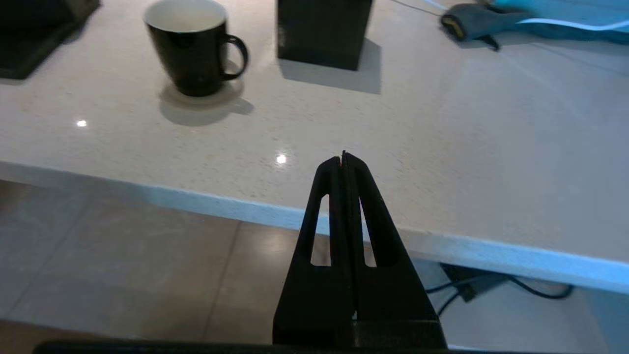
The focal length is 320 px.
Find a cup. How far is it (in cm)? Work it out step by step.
Pixel: (193, 44)
Edges: (160, 61), (227, 23)
Apparent span = sqrt((227 - 160)^2 + (61 - 23)^2) = 77 px
True span ≈ 9.1 cm
Depth = focal length * true span / apparent span = 320 * 9.1 / 77 = 37.8 cm
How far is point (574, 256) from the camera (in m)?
0.315
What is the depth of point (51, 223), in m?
1.238
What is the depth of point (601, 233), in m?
0.333
